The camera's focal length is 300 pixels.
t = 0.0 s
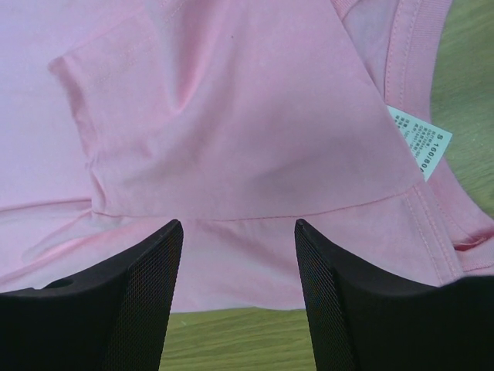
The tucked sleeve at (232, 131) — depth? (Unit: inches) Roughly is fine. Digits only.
8
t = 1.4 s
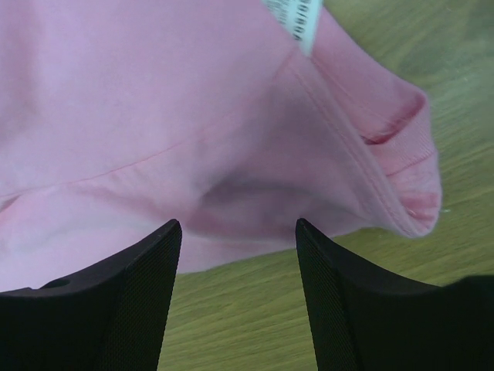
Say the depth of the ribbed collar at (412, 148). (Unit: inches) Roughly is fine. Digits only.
5
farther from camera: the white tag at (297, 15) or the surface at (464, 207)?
surface at (464, 207)
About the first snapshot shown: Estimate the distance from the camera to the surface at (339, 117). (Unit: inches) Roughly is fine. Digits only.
7
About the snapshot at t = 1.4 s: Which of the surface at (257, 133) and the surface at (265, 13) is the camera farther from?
surface at (257, 133)
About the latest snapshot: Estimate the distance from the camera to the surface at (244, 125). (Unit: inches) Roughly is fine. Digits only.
5
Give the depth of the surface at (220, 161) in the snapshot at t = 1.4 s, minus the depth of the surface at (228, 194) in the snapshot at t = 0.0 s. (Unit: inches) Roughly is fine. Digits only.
-2
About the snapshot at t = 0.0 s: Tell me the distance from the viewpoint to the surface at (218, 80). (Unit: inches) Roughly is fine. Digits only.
7
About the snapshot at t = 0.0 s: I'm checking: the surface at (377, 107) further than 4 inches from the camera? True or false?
True.
